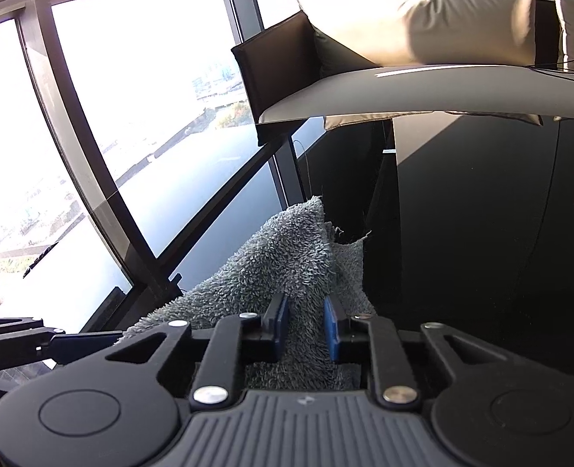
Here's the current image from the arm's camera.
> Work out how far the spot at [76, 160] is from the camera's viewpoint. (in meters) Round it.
0.98 meters.
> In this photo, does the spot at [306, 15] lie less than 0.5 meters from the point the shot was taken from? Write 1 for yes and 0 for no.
0
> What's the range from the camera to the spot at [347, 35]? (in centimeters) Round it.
107 centimeters.
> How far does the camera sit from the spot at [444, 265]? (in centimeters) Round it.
20 centimeters.
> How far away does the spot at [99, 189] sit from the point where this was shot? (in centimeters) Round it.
103 centimeters.
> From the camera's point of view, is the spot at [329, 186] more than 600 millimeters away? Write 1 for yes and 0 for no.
0
